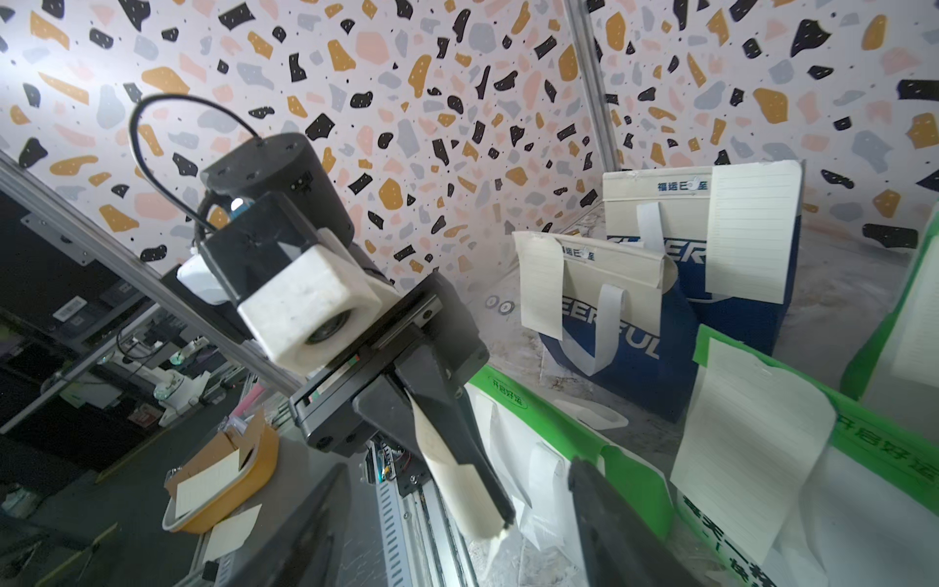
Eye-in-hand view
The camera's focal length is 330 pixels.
Prompt: Along the gripper's pointing direction, would the receipt strip @ column 436, row 463 lie beyond a 0.067 m advance?
1. No
2. Yes
Response: 1

Prompt: So if I just push forward from here, do I pass within 0.01 m of the receipt strip @ column 436, row 463?
1. Yes
2. No
Response: 2

Prompt: What's the lateral misalignment of the blue-and-white bags @ column 660, row 376 relative to the jaws?
1. 0.220 m to the right
2. 0.220 m to the left
Response: 1

Prompt: How far in front of the end effector tip, along its axis, is the blue-and-white bags @ column 660, row 376?
1. 0.447 m
2. 1.682 m
3. 0.867 m
4. 0.230 m
Response: 4

